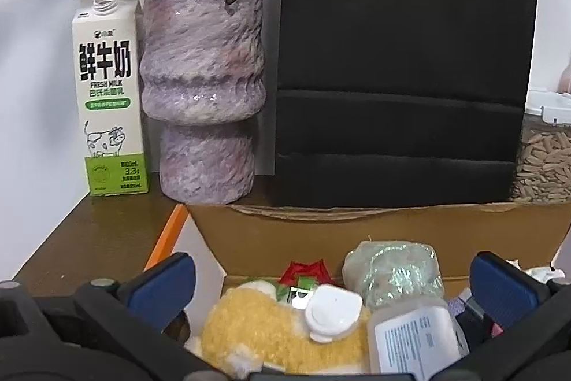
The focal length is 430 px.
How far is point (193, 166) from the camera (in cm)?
43.2
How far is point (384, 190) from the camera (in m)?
0.447
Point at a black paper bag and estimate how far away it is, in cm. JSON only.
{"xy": [407, 52], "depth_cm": 40.7}
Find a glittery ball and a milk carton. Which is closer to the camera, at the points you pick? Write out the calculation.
Glittery ball: pixel (392, 272), depth ≈ 26.5 cm
Milk carton: pixel (109, 98), depth ≈ 41.8 cm
Depths: 26.5 < 41.8
Answer: glittery ball
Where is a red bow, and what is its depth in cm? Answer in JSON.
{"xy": [303, 272], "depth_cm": 28.0}
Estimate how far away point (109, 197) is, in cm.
45.1
